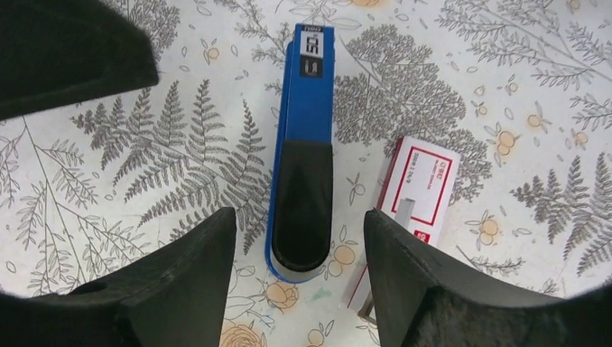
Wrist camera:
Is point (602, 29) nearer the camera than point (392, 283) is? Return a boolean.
false
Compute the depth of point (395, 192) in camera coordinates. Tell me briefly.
236mm from the camera.
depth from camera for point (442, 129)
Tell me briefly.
257mm.
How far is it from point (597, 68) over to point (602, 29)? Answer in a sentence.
The distance is about 31mm.
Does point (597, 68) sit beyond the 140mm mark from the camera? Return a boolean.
true
